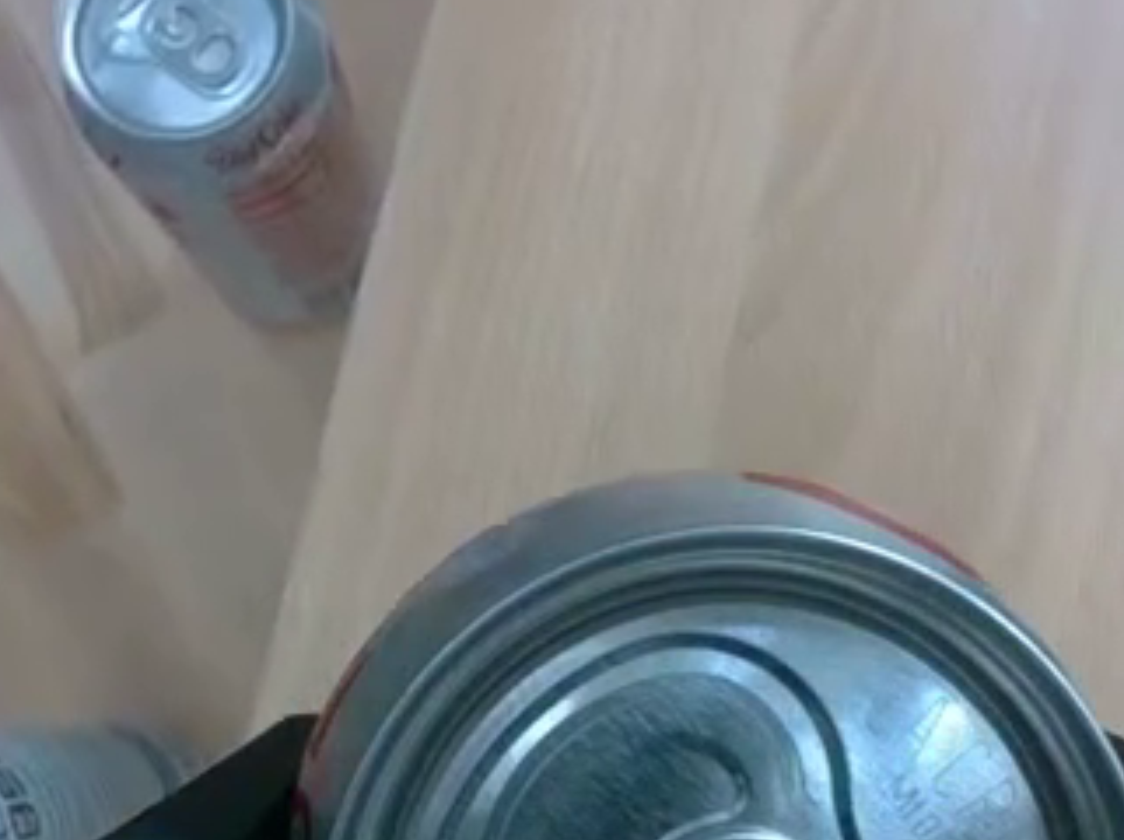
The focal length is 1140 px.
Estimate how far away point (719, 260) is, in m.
0.235
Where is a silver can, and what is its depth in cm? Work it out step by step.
Location: (194, 40)
Opposite edges: (113, 169), (343, 96)
Size in pixels = √((343 - 113)² + (169 - 96)²) = 241 px
Real size ≈ 5.8 cm
Distance from the camera = focal length × real size / size in pixels = 1140 × 5.8 / 241 = 27.4 cm
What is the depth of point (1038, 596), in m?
0.229
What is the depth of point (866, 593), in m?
0.078
